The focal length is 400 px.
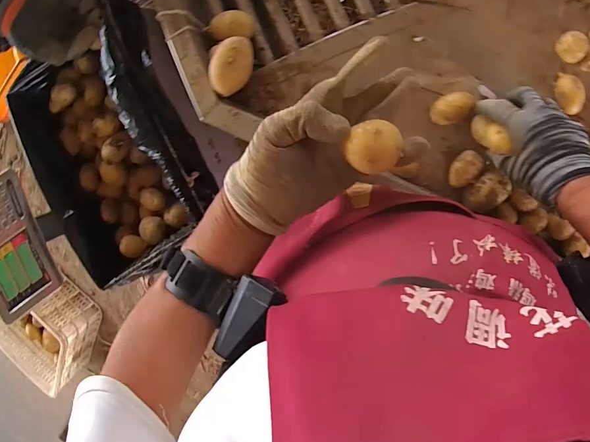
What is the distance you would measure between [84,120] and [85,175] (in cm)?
10.6

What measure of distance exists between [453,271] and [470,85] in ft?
0.834

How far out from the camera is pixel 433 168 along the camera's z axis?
0.435 m

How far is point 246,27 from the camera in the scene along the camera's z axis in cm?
39.8

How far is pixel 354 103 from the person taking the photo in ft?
1.011

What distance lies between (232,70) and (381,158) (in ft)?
0.619

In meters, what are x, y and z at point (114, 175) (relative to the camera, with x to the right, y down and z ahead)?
(-0.324, -0.078, 0.662)

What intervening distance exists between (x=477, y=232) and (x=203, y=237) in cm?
21.2

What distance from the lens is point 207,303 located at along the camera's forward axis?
12.23 inches

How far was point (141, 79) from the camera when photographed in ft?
1.710

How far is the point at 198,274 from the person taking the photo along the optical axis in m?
0.303

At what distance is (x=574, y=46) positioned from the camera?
346 millimetres

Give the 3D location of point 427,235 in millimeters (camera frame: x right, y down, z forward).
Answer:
(97, 10, 284)

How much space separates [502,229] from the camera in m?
0.289

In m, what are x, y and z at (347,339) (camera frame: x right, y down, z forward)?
(0.023, 0.054, 0.178)

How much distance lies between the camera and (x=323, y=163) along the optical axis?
0.311 m

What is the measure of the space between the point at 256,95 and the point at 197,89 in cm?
6.8
